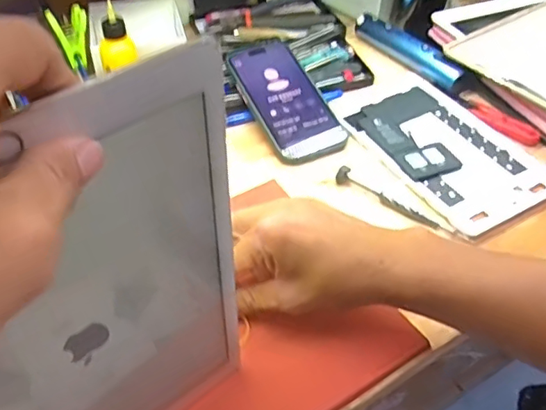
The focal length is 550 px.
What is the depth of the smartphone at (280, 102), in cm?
56.1
